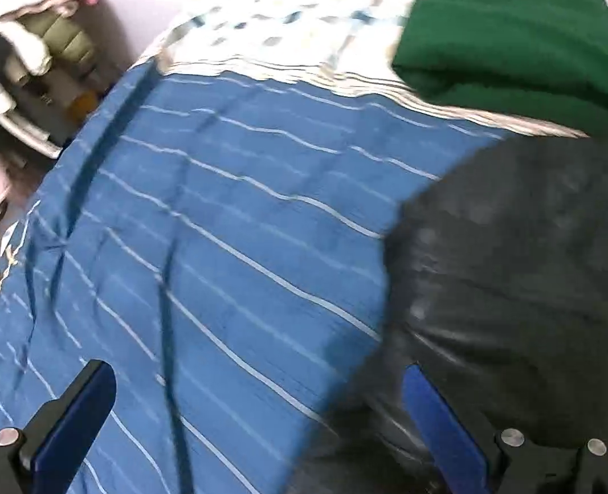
I need to know which of the surface at <505, 368> and the blue striped bedspread at <198, 237> is farther from the camera. Return JSON. -> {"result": "blue striped bedspread at <198, 237>"}
Identify the one closer to the camera: the surface at <154, 89> or the surface at <257, 252>. Return JSON. -> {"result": "surface at <257, 252>"}
